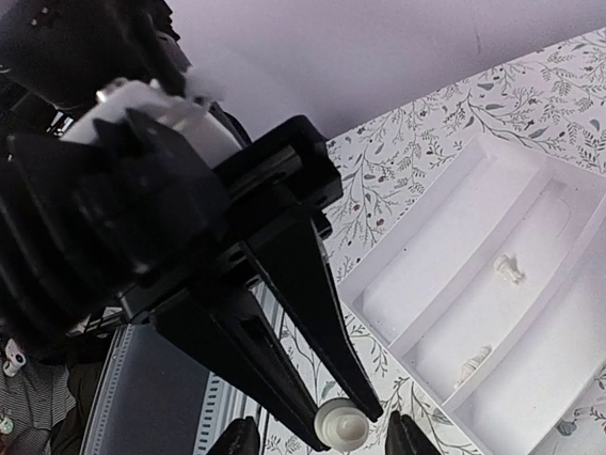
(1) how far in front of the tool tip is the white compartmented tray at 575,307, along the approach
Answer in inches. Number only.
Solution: 5.9
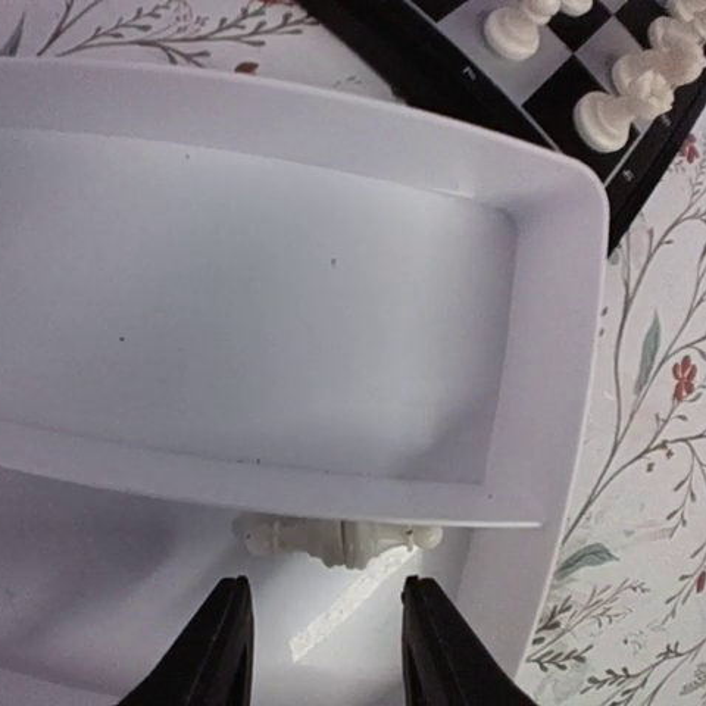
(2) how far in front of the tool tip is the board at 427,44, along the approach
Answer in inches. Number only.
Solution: 2.8
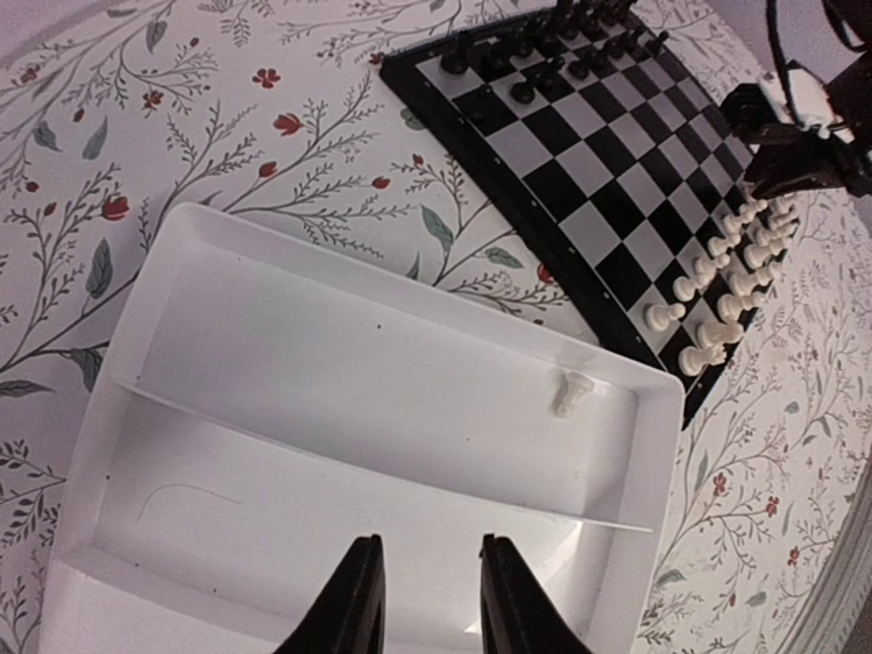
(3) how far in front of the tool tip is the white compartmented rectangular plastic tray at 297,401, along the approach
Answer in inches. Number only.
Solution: 4.1
